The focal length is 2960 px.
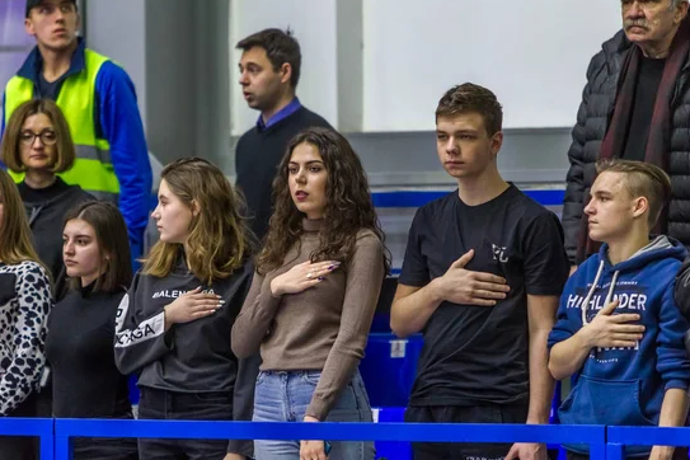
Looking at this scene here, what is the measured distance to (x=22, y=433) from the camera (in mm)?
8909

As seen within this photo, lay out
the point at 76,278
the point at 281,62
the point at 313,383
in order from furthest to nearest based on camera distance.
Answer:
the point at 281,62
the point at 76,278
the point at 313,383

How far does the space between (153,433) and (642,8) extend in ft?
8.83

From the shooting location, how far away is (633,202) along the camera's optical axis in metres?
9.01

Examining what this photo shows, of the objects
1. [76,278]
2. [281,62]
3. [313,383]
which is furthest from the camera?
[281,62]

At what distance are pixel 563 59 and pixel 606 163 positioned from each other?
19.2ft

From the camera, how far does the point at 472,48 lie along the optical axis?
1564cm

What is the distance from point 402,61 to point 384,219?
4.24ft

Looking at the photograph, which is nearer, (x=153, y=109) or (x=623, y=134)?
(x=623, y=134)

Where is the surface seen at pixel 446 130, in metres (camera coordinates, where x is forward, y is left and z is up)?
(9.44, -0.32, 0.32)

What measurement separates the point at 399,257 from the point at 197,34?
7.39ft

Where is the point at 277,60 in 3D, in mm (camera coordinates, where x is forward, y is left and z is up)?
(13667, 311, 783)

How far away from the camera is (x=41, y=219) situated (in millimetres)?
12075

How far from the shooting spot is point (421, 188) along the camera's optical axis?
15304 millimetres

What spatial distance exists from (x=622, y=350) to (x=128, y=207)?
488 centimetres

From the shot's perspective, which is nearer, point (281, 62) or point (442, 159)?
point (442, 159)

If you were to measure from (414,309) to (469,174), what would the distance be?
1.51 feet

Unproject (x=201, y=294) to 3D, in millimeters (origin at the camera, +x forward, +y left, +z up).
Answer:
(9806, 475, -212)

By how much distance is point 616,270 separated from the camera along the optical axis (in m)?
8.83

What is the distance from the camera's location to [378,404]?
11740 mm

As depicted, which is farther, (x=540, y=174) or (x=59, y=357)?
(x=540, y=174)

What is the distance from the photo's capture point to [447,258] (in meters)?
9.39

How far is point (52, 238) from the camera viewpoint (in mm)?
11911
